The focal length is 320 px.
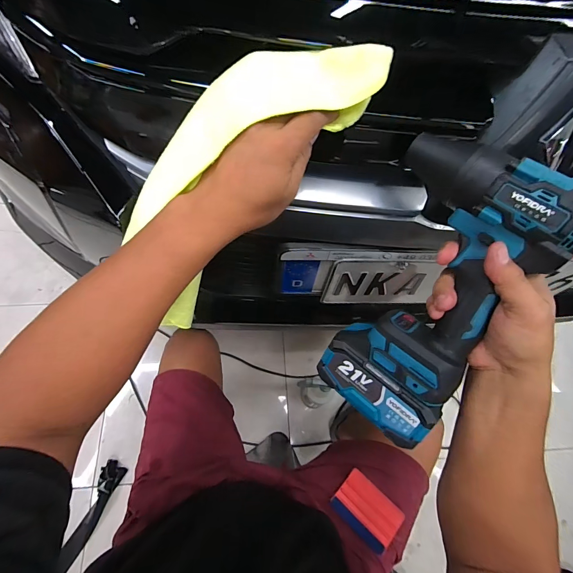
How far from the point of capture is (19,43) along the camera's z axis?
1.026 ft

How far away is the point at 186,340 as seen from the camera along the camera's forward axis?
67.6 centimetres

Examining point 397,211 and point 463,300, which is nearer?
point 463,300

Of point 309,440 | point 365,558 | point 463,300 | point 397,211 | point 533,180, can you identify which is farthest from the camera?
point 309,440

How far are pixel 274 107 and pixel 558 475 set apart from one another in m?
1.371

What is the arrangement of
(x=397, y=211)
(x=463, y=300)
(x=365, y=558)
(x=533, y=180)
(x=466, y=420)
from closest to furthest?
(x=533, y=180)
(x=463, y=300)
(x=466, y=420)
(x=397, y=211)
(x=365, y=558)

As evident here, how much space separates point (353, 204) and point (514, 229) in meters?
0.183

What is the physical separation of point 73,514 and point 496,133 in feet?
4.251

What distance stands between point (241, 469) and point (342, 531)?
18.6cm

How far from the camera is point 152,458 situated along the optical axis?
519mm

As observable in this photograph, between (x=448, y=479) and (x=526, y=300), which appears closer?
(x=526, y=300)

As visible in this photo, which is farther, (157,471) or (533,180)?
(157,471)

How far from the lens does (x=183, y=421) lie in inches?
21.45

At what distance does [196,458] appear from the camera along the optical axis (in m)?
0.505

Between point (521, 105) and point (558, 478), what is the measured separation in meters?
1.234

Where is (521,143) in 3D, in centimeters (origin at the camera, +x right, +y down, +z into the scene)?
(21.9, -13.3, 30.2)

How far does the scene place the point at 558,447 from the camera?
104.2 centimetres

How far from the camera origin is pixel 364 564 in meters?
0.494

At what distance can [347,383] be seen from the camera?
1.055ft

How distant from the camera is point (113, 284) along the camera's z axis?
247 mm

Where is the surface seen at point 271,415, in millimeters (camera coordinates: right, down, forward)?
(-49, 419, 1052)

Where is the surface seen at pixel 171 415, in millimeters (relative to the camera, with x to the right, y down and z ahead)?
(-197, 222, 554)

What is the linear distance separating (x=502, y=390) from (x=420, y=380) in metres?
0.075
